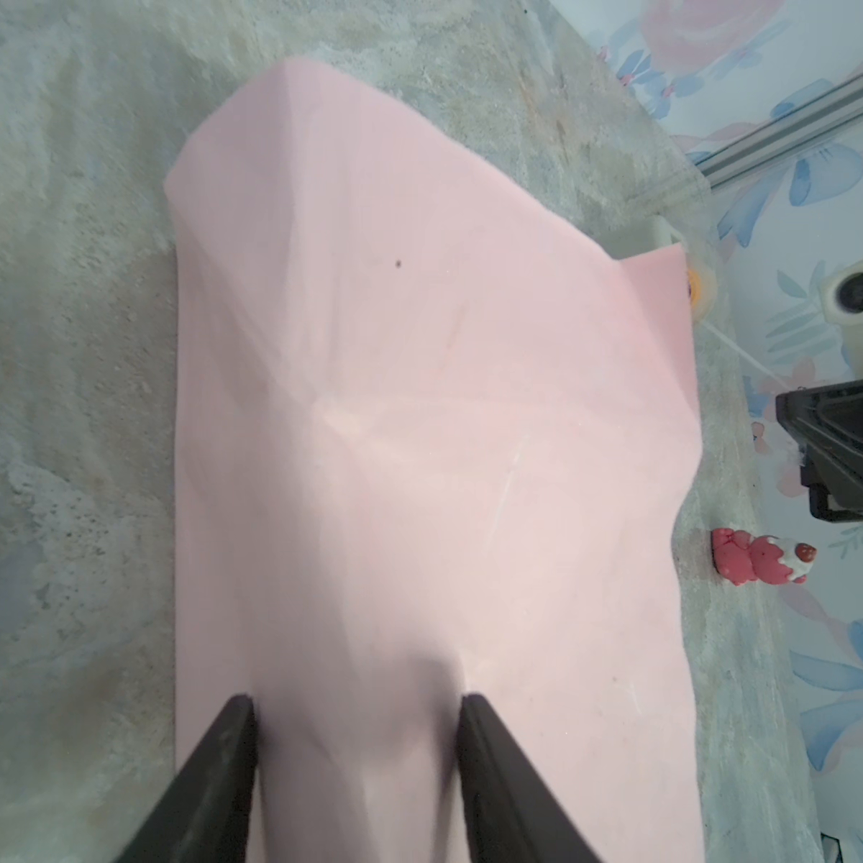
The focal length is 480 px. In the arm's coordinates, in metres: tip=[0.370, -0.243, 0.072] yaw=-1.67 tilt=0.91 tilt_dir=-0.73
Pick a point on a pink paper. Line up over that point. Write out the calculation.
Pink paper: at (436, 423)
Where the gripper would land: (357, 722)
Gap right in the image: about 0.004 m
Gap up in the image: about 0.052 m
Image right, in the arm's axes = (cos(yaw), sin(yaw)) = (cos(-1.67), sin(-1.67)) = (-0.099, -0.995)
Image up, in the arm's axes = (-sin(yaw), cos(yaw)) = (0.995, -0.099)
Move = gap right * image right + gap up * image up = 0.004 * (-0.099, -0.995) + 0.052 * (0.995, -0.099) = (0.051, -0.009) m
Target = tip + move = (0.370, -0.243) + (0.051, -0.009) = (0.421, -0.252) m
Distance to move = sqrt(0.051^2 + (-0.009)^2) = 0.052 m
Lined up before moving (within 0.02 m)? 0.052 >= 0.02, so no
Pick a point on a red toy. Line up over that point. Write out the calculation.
Red toy: at (748, 559)
Where the gripper would land: (357, 722)
Gap right in the image: about 0.439 m
Gap up in the image: about 0.027 m
Image right, in the arm's axes = (cos(yaw), sin(yaw)) = (cos(-1.67), sin(-1.67)) = (-0.099, -0.995)
Image up, in the arm's axes = (-sin(yaw), cos(yaw)) = (0.995, -0.099)
Move = gap right * image right + gap up * image up = 0.439 * (-0.099, -0.995) + 0.027 * (0.995, -0.099) = (-0.017, -0.439) m
Target = tip + move = (0.370, -0.243) + (-0.017, -0.439) = (0.353, -0.682) m
Distance to move = sqrt((-0.017)^2 + (-0.439)^2) = 0.439 m
Lined up before moving (within 0.02 m)? 0.439 >= 0.02, so no
